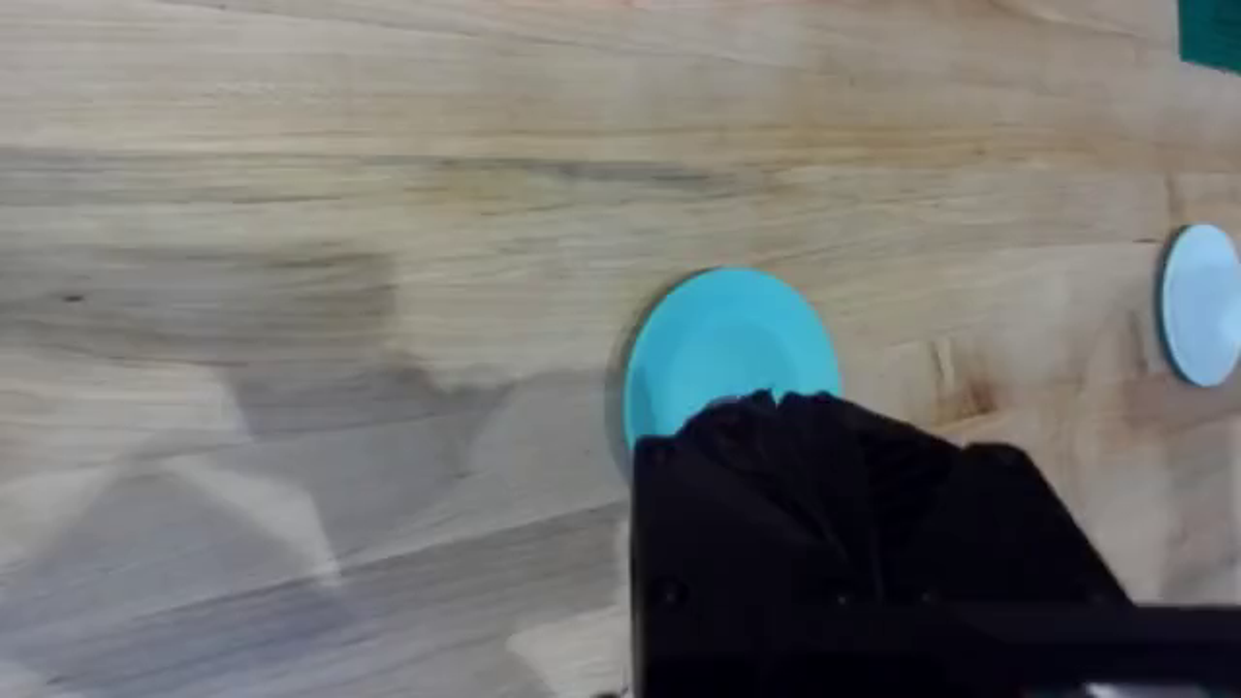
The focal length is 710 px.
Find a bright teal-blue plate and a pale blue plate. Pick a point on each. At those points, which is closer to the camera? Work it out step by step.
Bright teal-blue plate: at (722, 348), depth ≈ 30.3 cm
Pale blue plate: at (1201, 307), depth ≈ 49.8 cm
Comparison: 30.3 < 49.8
Closer to the camera: bright teal-blue plate
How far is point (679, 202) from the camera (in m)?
0.30
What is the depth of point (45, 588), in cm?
19.6
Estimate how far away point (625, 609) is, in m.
0.28
